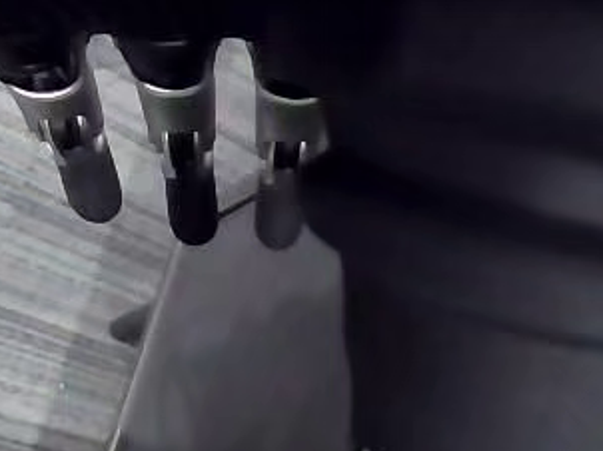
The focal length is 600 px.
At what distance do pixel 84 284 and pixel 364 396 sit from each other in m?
0.564

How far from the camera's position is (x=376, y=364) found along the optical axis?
0.066 metres

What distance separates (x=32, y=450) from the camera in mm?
541

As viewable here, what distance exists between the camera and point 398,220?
0.059m

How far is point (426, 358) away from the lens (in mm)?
61

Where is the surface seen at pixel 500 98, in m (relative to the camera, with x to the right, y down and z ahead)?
(0.016, -0.010, 0.052)

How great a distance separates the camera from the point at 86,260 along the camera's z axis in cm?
59.3

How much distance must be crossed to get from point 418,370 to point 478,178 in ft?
0.069

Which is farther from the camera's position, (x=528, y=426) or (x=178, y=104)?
(x=178, y=104)

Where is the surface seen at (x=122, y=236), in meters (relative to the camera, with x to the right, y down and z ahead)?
(-0.181, 0.013, 0.614)

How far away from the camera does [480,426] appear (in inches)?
2.36

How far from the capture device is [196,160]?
164 mm

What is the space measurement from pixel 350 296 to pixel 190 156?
10.4 centimetres

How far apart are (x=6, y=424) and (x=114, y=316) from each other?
13.9 centimetres

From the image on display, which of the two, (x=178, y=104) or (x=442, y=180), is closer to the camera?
(x=442, y=180)

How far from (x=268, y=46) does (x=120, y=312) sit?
0.574 meters

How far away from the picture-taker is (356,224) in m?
0.061

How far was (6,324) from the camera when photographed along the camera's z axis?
549 millimetres

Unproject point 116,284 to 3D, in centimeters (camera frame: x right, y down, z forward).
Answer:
(-18.6, 6.0, 60.3)
